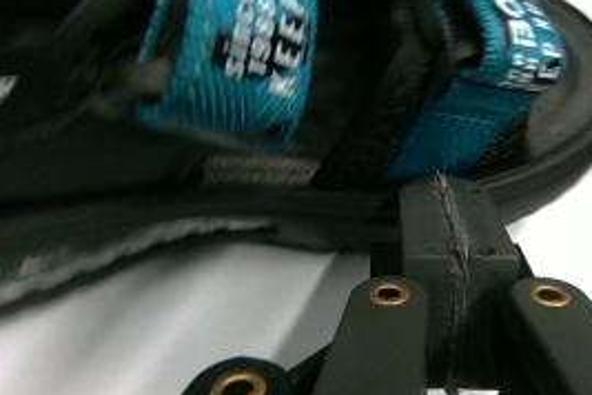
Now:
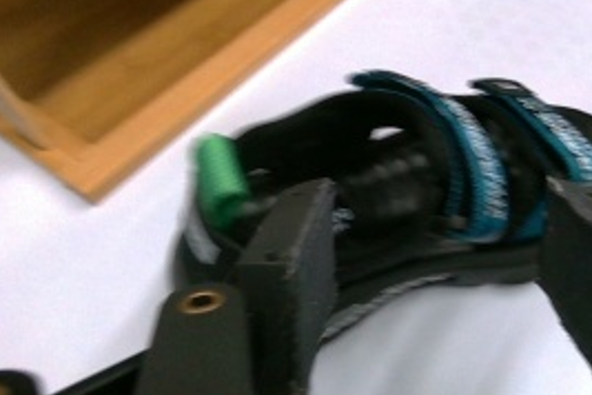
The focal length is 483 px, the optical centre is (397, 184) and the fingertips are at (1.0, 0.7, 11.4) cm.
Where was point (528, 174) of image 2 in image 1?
[414, 51]
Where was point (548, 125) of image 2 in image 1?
out of view
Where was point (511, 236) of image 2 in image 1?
[382, 168]
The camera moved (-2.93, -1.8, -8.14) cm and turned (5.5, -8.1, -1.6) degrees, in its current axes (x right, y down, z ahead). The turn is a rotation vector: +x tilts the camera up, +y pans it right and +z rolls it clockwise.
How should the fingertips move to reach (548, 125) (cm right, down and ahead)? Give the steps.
In image 1: out of view, so can't triangulate
Depth ≈ 18.4 cm
Right of the camera = (x − centre x) × depth / focal length = (548 − 397) × 18.4 / 483 = 5.8 cm
Down from the camera = (y − centre y) × depth / focal length = (125 − 184) × 18.4 / 483 = -2.2 cm
From the fingertips = (right, down, depth) − fingertips = (5.8, -2.2, 18.4) − (1.0, 0.7, 11.4) = (4.8, -2.9, 7.0) cm
Between the fingers? no
